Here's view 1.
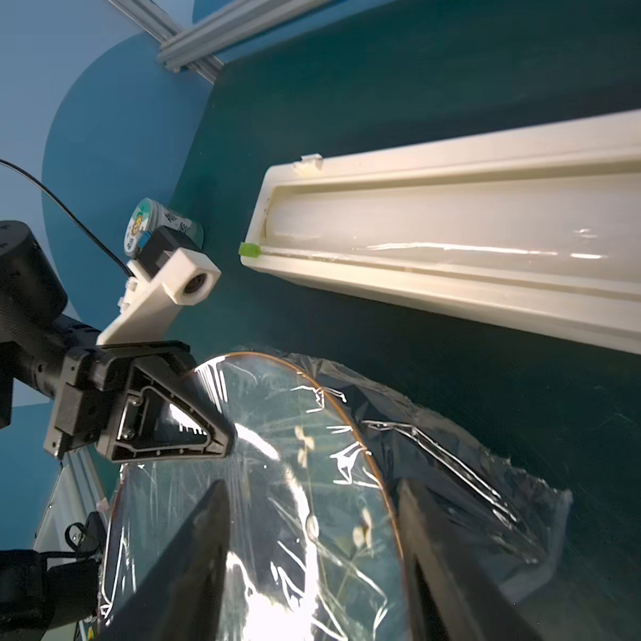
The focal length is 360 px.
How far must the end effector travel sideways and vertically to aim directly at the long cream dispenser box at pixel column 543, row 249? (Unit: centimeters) 11.8 centimeters to the right, then 3.2 centimeters up
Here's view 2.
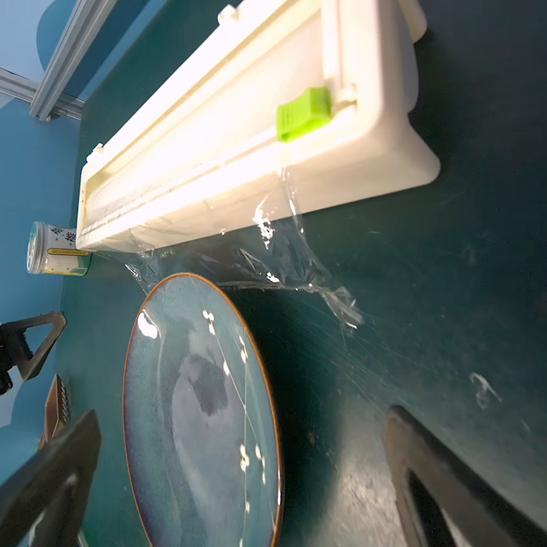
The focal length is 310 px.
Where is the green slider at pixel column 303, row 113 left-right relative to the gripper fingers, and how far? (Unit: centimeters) 2.4 centimeters to the right
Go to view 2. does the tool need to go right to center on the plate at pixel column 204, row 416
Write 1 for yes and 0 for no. 0
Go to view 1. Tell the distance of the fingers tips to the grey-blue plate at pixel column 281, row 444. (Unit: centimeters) 8.3 centimeters
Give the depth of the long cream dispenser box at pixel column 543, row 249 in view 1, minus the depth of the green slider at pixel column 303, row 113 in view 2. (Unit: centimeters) 7.1 centimeters
